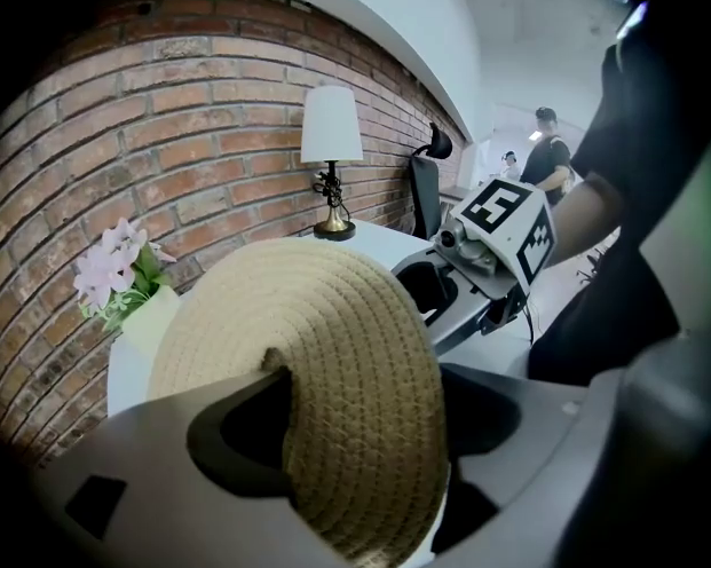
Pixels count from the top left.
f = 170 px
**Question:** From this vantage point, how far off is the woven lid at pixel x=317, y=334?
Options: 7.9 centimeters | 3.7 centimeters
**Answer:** 7.9 centimeters

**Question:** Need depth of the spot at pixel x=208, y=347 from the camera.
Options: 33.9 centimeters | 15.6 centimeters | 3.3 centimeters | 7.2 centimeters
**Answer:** 7.2 centimeters

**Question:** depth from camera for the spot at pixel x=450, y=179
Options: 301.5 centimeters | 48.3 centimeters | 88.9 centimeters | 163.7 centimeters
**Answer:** 163.7 centimeters

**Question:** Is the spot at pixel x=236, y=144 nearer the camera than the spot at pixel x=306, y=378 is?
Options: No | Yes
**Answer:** No

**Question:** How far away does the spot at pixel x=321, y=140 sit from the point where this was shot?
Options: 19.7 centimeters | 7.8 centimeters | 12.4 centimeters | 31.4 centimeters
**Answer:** 31.4 centimeters

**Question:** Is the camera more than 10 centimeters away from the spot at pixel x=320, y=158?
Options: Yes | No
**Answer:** Yes

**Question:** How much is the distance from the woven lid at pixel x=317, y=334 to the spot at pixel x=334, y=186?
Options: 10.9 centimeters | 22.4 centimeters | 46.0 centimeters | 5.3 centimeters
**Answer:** 46.0 centimeters

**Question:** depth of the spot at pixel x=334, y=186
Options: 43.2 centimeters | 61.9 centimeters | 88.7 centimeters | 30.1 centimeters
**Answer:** 43.2 centimeters

